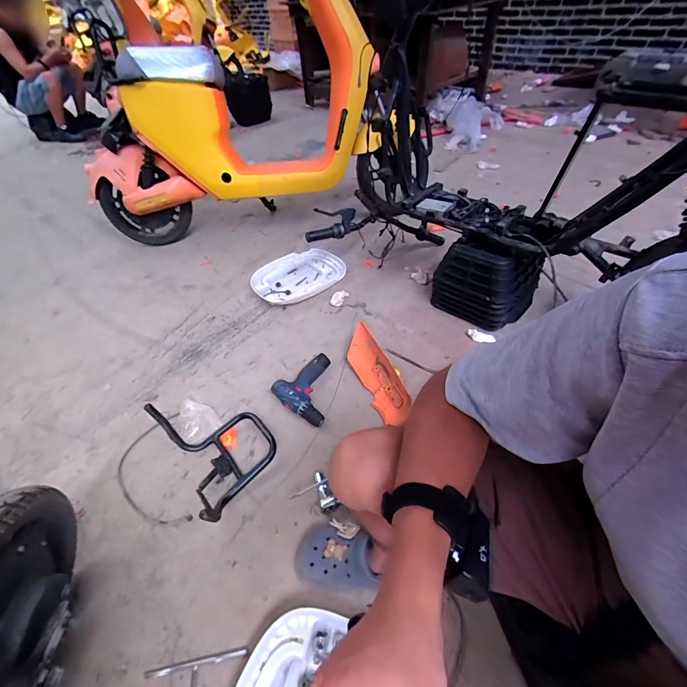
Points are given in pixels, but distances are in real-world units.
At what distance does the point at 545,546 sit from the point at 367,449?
21.3 cm

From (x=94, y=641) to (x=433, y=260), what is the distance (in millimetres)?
1526

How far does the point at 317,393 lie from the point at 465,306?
21.91 inches

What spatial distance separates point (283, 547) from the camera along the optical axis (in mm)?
731

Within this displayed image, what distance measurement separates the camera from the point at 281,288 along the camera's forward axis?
1335 millimetres

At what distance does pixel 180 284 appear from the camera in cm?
140.5

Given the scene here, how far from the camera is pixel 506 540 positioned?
369 millimetres

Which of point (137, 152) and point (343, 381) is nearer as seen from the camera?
point (343, 381)

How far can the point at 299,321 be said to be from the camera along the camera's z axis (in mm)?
1201

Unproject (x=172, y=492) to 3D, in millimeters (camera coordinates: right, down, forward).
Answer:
(-406, 353, 825)

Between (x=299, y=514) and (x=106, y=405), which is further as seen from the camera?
(x=106, y=405)

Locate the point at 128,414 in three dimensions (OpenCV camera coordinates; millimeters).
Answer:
(-613, 203, 989)

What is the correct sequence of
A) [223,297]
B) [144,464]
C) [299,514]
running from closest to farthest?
1. [299,514]
2. [144,464]
3. [223,297]

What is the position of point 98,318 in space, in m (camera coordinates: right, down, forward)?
(-0.911, -0.094, 1.290)

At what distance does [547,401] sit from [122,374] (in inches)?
46.54

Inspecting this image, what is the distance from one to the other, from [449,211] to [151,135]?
114.0 centimetres

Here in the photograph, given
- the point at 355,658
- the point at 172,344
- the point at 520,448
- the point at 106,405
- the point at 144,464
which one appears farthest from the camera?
the point at 172,344

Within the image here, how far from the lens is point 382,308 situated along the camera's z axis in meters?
1.229

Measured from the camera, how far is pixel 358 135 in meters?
1.751

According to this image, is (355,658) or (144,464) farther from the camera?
(144,464)

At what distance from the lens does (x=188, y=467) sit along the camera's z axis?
86.7 cm

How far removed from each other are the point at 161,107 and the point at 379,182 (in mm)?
929

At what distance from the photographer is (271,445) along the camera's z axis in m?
0.872
